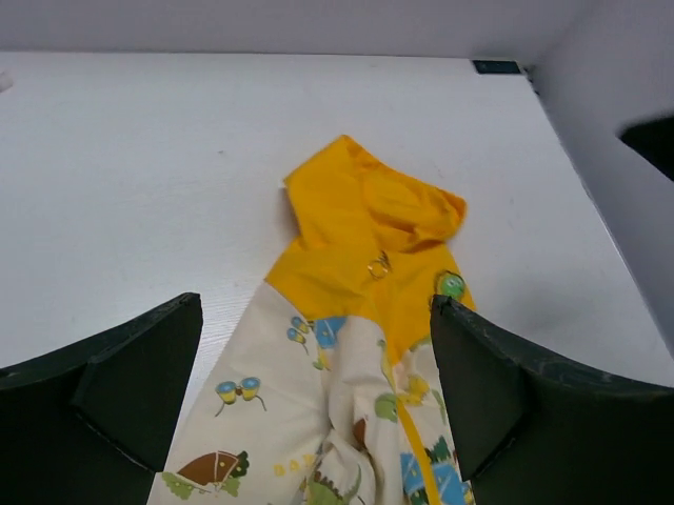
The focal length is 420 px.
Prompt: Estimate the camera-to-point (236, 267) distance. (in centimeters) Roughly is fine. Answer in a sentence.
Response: Measured from the camera, point (236, 267) is 48 centimetres away.

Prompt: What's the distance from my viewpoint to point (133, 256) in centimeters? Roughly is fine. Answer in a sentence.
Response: The camera sees point (133, 256) at a depth of 46 centimetres.

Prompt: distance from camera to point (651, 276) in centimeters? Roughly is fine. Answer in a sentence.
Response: Along the camera's viewing axis, point (651, 276) is 67 centimetres out.

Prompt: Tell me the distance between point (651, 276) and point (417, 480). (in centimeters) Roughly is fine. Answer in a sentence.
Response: A straight line from point (651, 276) to point (417, 480) would be 57 centimetres long.

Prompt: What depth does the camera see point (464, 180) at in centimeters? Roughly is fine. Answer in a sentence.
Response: From where the picture was taken, point (464, 180) is about 63 centimetres away.

